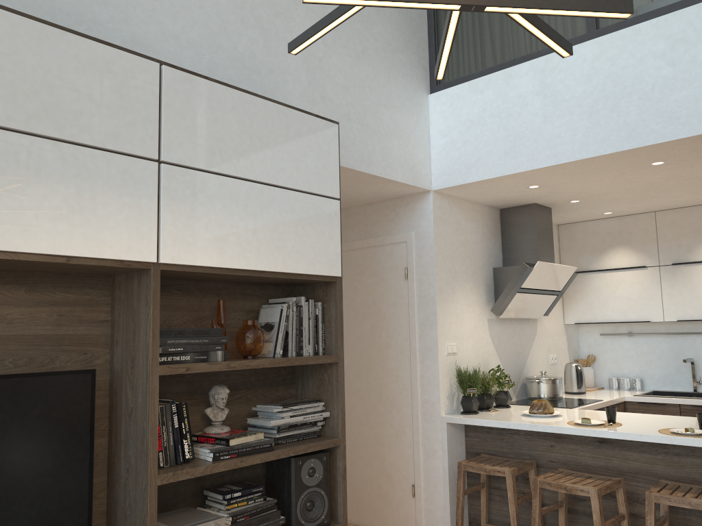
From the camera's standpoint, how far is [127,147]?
221 cm

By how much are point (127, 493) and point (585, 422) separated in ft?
8.41

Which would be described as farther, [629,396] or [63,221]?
[629,396]

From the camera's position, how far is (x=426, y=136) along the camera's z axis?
14.0 ft

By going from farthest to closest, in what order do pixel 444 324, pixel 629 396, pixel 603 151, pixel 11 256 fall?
1. pixel 629 396
2. pixel 444 324
3. pixel 603 151
4. pixel 11 256

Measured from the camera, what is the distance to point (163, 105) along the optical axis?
234 cm

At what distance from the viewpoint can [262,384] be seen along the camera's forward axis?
2986 millimetres

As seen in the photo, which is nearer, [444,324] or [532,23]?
[532,23]

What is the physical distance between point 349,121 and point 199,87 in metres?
1.36

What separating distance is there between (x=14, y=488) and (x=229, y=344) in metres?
1.07

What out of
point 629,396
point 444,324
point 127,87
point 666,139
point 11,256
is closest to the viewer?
point 11,256

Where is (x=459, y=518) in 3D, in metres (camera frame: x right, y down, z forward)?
(0.67, 1.59, 3.77)

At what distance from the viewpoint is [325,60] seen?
357 centimetres

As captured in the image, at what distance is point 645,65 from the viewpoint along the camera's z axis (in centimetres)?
336

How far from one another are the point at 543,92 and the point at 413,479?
270 cm

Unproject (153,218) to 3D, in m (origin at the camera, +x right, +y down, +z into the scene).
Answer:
(-0.74, -0.17, 2.26)

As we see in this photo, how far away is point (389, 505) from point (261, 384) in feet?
6.24

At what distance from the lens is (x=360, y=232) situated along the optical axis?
470 cm

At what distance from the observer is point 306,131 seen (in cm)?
291

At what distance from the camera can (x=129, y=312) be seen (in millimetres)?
2353

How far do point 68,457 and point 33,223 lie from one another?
2.76ft

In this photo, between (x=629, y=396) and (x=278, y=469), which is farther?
(x=629, y=396)

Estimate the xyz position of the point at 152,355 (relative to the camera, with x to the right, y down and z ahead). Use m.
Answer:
(-0.73, 0.34, 2.23)
